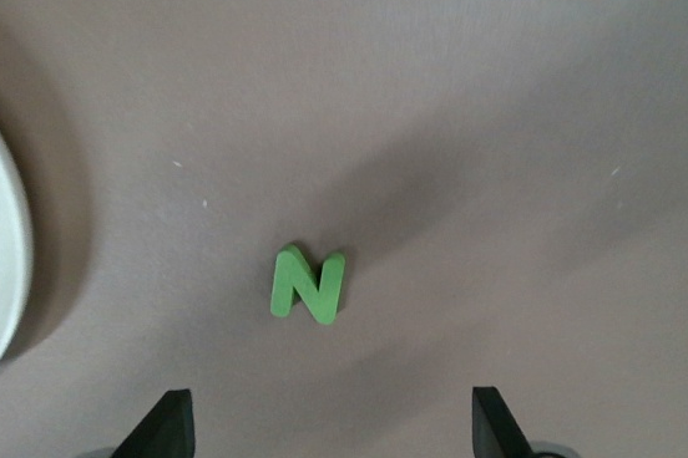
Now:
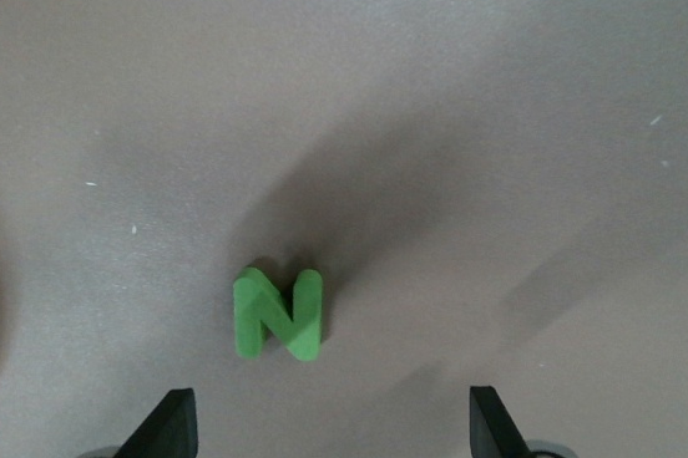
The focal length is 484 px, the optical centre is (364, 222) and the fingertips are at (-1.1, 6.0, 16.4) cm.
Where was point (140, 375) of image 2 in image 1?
[188, 320]
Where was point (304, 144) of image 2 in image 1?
[347, 155]
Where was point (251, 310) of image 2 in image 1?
[287, 279]
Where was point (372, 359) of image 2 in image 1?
[376, 328]
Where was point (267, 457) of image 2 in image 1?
[279, 402]
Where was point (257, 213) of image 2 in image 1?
[301, 203]
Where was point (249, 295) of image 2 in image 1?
[287, 267]
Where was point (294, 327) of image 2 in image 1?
[318, 296]
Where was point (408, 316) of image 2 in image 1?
[409, 295]
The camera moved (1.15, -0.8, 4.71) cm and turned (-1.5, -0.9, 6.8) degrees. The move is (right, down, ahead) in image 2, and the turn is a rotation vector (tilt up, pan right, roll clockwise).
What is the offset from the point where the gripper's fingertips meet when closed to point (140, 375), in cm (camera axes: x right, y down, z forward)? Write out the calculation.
In image 1: (188, 320)
Lens distortion: small
With the camera's turn undone = (188, 320) rotated by (1.5, 0.9, -6.8) degrees = (209, 326)
Disparity in x = 209 − 140 = 69 px
Pixels from centre = 209 − 364 = -155 px
Depth = (focal length × move right − pixels from centre × move ahead) ÷ disparity = (484 × 1.15 − (-155) × 4.71) ÷ 69 = (556.6 − (-730.05)) ÷ 69 = 1286.65 ÷ 69 = 18.6 cm
Right of the camera = (x − centre x) × depth ÷ focal length = (140 − 364) × 18.6 ÷ 484 = -8.6 cm
Down from the camera = (y − centre y) × depth ÷ focal length = (375 − 222) × 18.6 ÷ 484 = 5.9 cm
Offset = (right, down, depth) − fingertips = (-8.6, 5.9, 18.6) − (-1.1, 6.0, 16.4) = (-7.5, -0.1, 2.2) cm
Would the fingertips close on that exact spot? no
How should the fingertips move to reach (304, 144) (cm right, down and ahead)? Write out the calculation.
In image 1: (347, 155)
Lens distortion: small
With the camera's turn undone = (347, 155) rotated by (1.5, 0.9, -6.8) degrees = (346, 144)
Disparity in x = 346 − 304 = 42 px
Pixels from centre = 346 − 364 = -18 px
Depth = (focal length × move right − pixels from centre × move ahead) ÷ disparity = (484 × 1.15 − (-18) × 4.71) ÷ 42 = (556.6 − (-84.78)) ÷ 42 = 641.38 ÷ 42 = 15.3 cm
Right of the camera = (x − centre x) × depth ÷ focal length = (304 − 364) × 15.3 ÷ 484 = -1.9 cm
Down from the camera = (y − centre y) × depth ÷ focal length = (144 − 222) × 15.3 ÷ 484 = -2.5 cm
Offset = (right, down, depth) − fingertips = (-1.9, -2.5, 15.3) − (-1.1, 6.0, 16.4) = (-0.8, -8.5, -1.1) cm
Would the fingertips close on that exact spot? no
